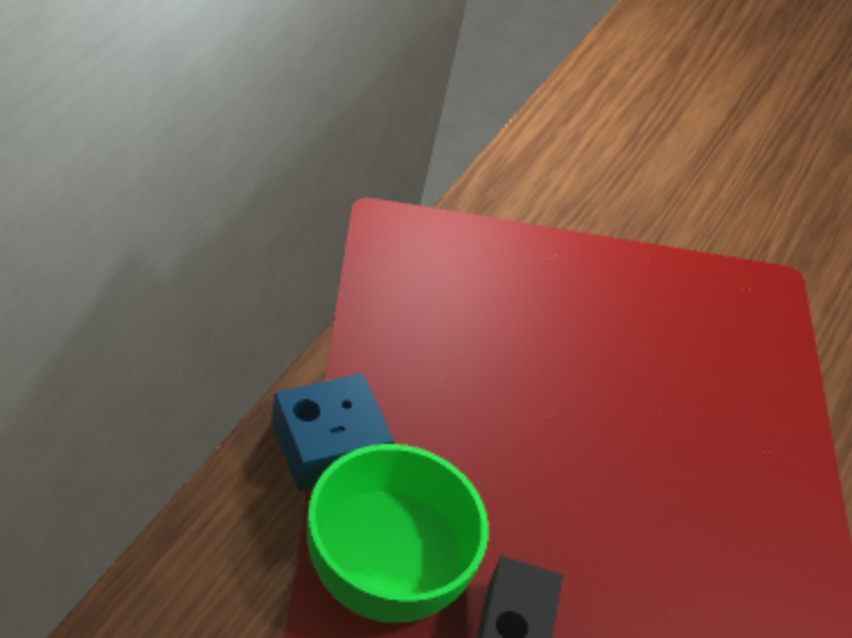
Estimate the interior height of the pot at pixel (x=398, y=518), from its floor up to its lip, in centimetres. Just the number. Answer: 3.8
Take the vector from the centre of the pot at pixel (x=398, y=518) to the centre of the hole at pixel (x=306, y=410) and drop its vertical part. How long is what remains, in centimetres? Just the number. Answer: 9.9
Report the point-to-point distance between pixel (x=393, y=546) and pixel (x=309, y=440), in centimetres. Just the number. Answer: 8.2
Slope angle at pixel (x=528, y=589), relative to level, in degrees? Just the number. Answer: 0
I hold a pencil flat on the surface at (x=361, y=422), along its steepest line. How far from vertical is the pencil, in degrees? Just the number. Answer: 90
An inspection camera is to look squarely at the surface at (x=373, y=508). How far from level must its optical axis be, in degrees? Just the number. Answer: 90
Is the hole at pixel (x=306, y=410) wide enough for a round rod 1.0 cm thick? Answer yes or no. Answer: yes
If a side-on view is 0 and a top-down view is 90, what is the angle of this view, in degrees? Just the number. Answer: 48
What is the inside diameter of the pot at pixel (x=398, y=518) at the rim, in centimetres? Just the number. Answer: 9.8
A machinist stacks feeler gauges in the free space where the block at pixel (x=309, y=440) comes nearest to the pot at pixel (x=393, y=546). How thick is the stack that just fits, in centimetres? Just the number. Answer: 0.7
